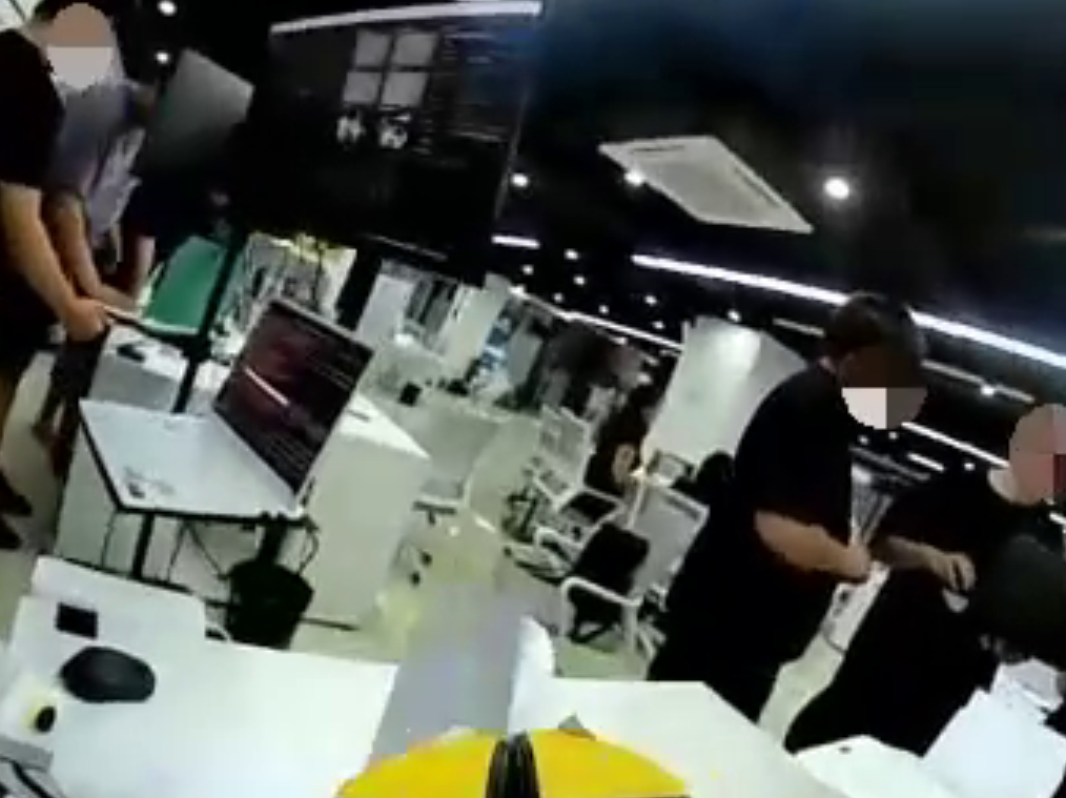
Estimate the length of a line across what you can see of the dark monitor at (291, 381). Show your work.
Actual size ≈ 21.6 cm
Opposite edges: (256, 450), (323, 321)
Size in pixels = √((323 − 256)² + (450 − 321)²) = 145 px
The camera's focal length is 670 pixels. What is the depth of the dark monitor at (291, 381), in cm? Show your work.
Distance = focal length × actual size / size in pixels = 670 × 21.6 / 145 = 99.8 cm
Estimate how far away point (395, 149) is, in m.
0.799
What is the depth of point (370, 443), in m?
2.170
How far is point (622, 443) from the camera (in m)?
3.728
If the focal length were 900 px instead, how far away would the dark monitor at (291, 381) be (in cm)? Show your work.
Distance = focal length × actual size / size in pixels = 900 × 21.6 / 145 = 134.1 cm
